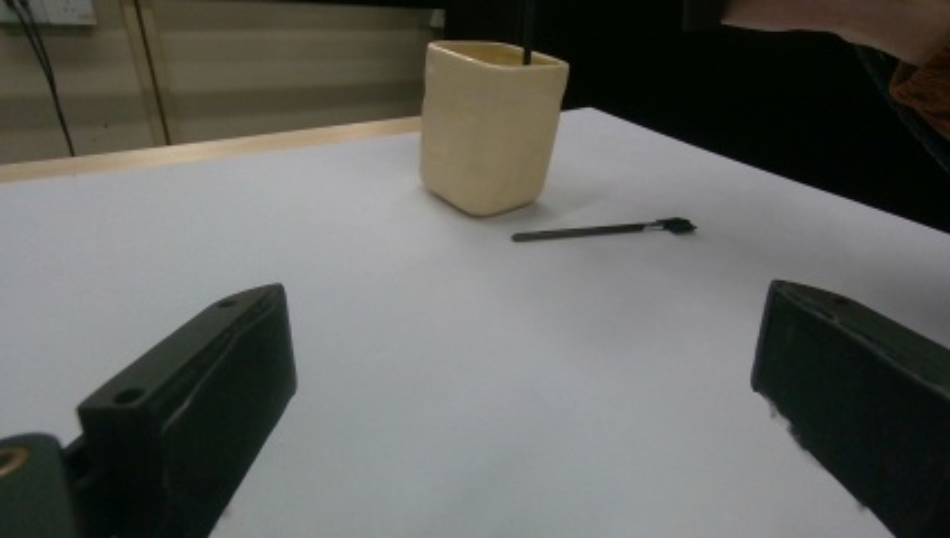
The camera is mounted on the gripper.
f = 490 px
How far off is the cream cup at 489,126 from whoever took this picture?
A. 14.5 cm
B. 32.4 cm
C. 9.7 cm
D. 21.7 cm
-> B. 32.4 cm
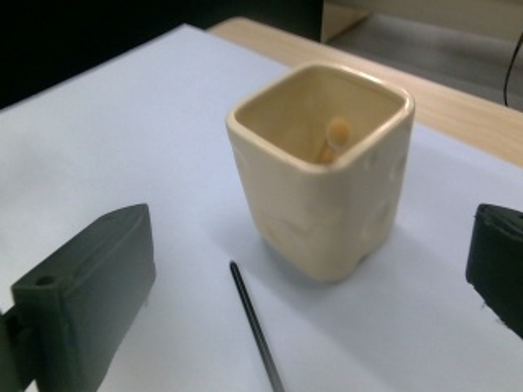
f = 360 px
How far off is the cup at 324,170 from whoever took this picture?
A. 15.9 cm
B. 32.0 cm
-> A. 15.9 cm
